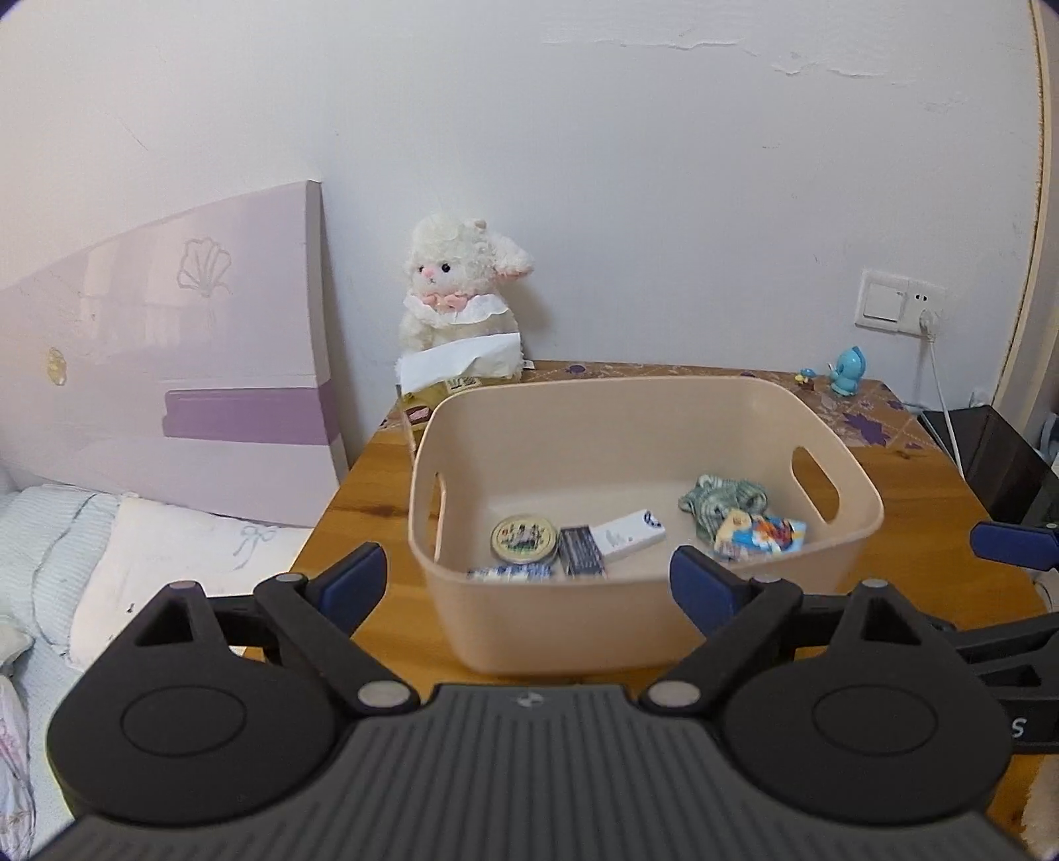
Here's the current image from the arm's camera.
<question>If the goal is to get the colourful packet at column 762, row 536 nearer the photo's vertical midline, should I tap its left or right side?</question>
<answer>Right</answer>
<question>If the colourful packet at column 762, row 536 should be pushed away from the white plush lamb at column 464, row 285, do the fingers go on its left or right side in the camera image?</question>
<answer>Left</answer>
